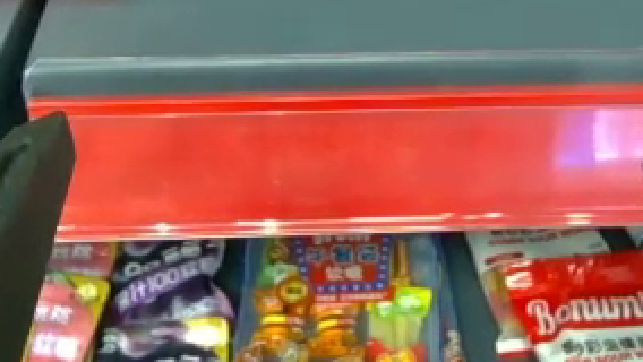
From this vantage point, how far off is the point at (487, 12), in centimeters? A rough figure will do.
Estimated at 19 cm.
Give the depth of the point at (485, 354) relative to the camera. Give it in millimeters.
494 mm from the camera.
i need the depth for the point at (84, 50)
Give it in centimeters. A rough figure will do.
Close to 18 cm.
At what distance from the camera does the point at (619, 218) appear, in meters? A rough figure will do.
Its depth is about 0.18 m.
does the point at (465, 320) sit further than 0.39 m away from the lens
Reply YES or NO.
YES
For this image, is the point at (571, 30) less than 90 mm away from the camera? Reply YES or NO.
NO
